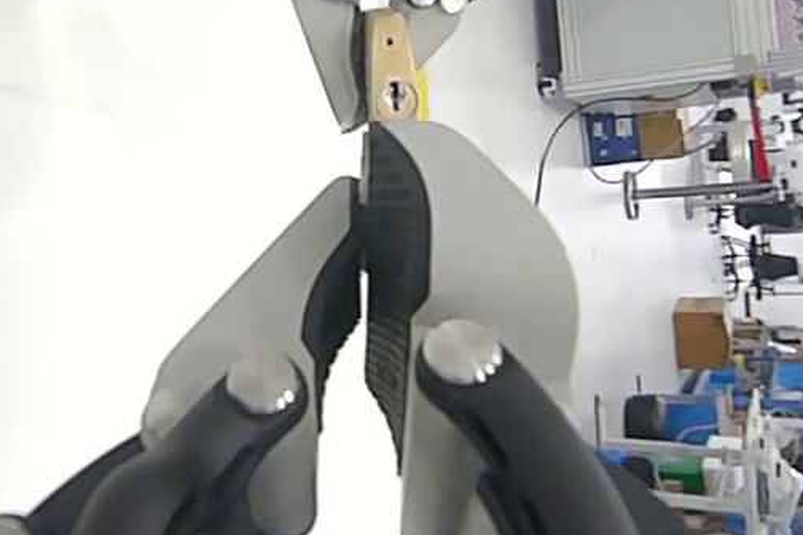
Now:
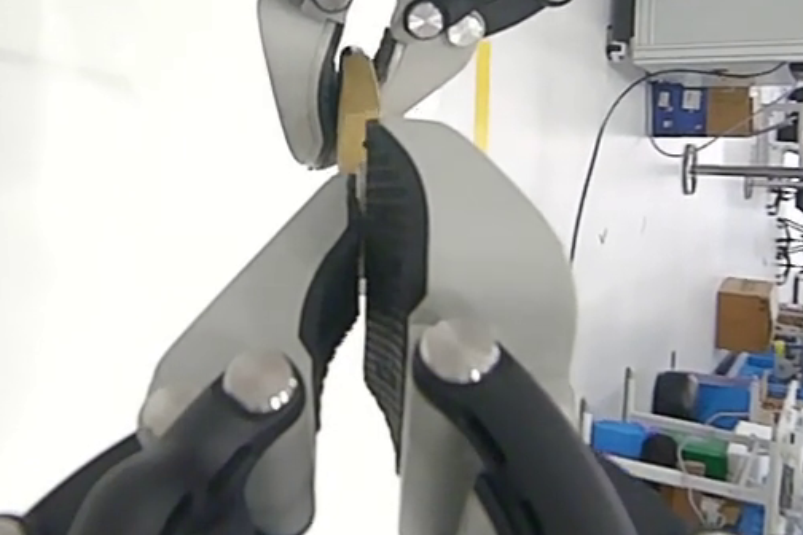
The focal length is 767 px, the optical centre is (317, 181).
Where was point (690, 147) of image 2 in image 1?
[628, 173]
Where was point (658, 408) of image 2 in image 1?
[630, 432]
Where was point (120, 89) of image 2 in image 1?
[106, 114]
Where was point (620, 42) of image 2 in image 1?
[550, 77]
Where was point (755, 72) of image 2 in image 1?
[679, 94]
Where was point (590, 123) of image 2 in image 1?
[531, 158]
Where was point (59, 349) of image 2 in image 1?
[68, 357]
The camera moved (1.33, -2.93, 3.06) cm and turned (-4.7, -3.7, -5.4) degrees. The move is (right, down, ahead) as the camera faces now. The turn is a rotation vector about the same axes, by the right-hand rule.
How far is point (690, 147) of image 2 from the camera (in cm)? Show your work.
Match in image 1: (628, 173)
Lens distortion: small
With the camera's turn undone = (628, 173) rotated by (4.7, 3.7, 5.4) degrees = (691, 142)
Shift in y = 142 − 147 = -5 px, too small to triangulate
Depth by eye ≈ 460.2 cm
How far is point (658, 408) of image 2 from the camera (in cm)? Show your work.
Match in image 1: (630, 432)
Lens distortion: small
With the camera's turn undone = (630, 432) rotated by (4.7, 3.7, 5.4) degrees = (658, 400)
Shift in y = 400 − 408 = -8 px, too small to triangulate
Depth by eye ≈ 421.3 cm
